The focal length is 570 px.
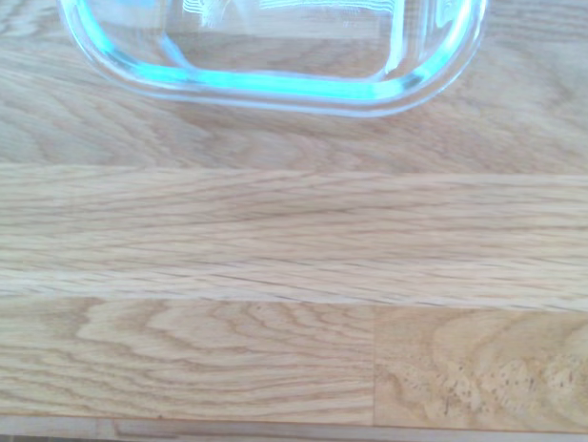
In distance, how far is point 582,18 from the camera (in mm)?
217

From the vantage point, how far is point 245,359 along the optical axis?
0.215 meters

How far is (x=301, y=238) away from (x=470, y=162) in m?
0.070

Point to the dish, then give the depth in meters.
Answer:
(277, 56), 0.221 meters

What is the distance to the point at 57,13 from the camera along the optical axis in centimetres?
22.9

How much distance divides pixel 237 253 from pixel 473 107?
105 mm

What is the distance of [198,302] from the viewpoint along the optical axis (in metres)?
0.218

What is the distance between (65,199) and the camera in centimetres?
22.3

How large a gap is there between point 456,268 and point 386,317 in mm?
32

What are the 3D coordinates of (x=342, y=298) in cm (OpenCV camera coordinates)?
(1.8, 2.9, 21.5)

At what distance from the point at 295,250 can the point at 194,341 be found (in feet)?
0.167

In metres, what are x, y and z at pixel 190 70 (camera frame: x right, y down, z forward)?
(-0.040, -0.058, 0.222)

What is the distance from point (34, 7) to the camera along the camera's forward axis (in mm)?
230

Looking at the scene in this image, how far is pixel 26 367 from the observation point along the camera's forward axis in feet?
0.716

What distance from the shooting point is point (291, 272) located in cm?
21.7
